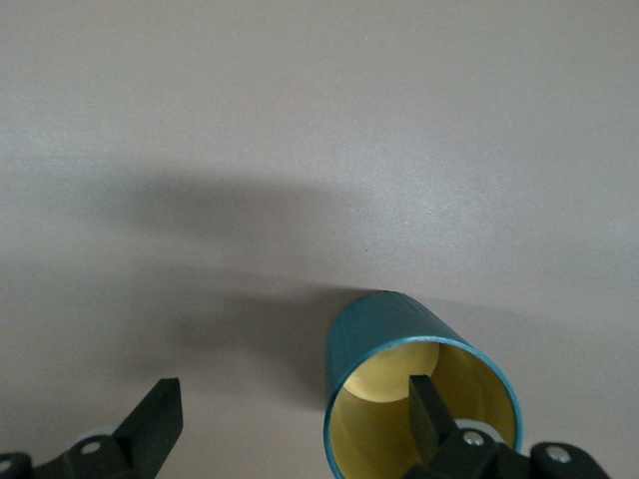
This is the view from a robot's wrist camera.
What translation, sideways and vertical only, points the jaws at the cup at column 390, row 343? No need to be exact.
4cm to the right, 2cm up

